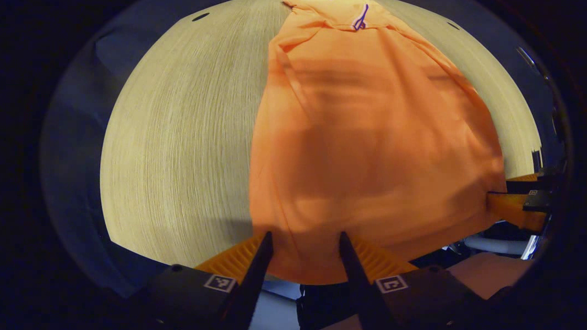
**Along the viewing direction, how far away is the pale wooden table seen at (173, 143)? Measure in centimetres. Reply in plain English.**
I'd say 17.2 centimeters.

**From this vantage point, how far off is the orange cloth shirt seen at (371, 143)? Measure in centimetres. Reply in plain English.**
I'd estimate 15.2 centimeters.

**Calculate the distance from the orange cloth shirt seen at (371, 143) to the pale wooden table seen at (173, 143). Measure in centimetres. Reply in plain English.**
I'd say 21.7 centimeters.

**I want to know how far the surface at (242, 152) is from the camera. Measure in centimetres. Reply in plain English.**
The camera is 16.6 centimeters from the surface at (242, 152).

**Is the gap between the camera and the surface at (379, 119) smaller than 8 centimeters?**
nope

